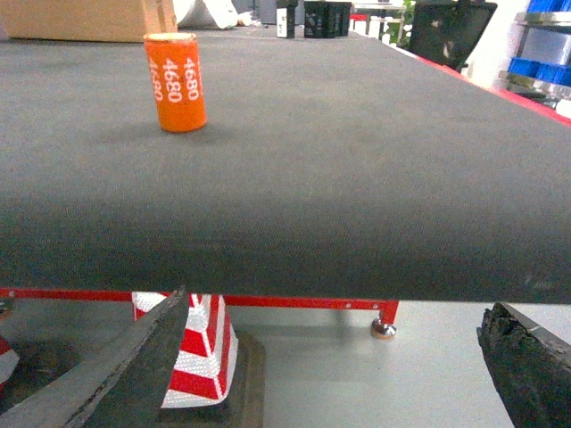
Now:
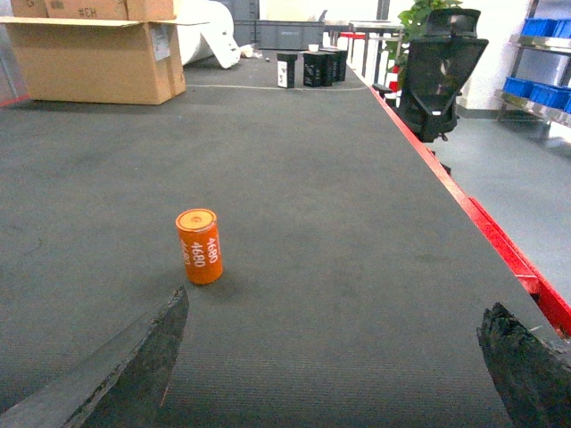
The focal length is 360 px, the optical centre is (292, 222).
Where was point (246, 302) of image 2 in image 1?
[235, 143]
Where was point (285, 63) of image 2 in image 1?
[284, 10]
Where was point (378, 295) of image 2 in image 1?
[405, 141]
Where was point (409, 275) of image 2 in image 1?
[441, 129]
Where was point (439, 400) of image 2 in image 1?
[504, 225]
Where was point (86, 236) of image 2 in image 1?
[42, 104]
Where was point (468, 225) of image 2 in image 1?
[505, 104]
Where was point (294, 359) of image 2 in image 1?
[298, 185]
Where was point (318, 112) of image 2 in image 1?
[320, 48]
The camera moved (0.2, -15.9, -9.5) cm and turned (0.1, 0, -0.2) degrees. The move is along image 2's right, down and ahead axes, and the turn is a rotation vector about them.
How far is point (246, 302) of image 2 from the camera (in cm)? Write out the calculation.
In image 1: (235, 143)
Lens distortion: small
With the camera's turn undone = (235, 143) rotated by (-0.1, 0, 0.2) degrees = (235, 143)
Shift in y = 143 - 302 = -159 px
Pixels from centre = 143 - 222 = -79 px
Depth = (focal length * move down - pixels from centre * move ahead) / shift = (360 * (-15.9) - (-79) * (-9.5)) / (-159) = (-5724 - 750.5) / (-159) = -6474.5 / (-159) = 40.7 cm
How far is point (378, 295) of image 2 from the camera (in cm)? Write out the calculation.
In image 1: (405, 141)
Lens distortion: small
With the camera's turn undone = (405, 141) rotated by (-0.1, 0, 0.2) degrees = (405, 142)
Shift in y = 142 - 295 = -153 px
Pixels from centre = 142 - 222 = -80 px
Depth = (focal length * move down - pixels from centre * move ahead) / shift = (360 * (-15.9) - (-80) * (-9.5)) / (-153) = (-5724 - 760) / (-153) = -6484 / (-153) = 42.4 cm
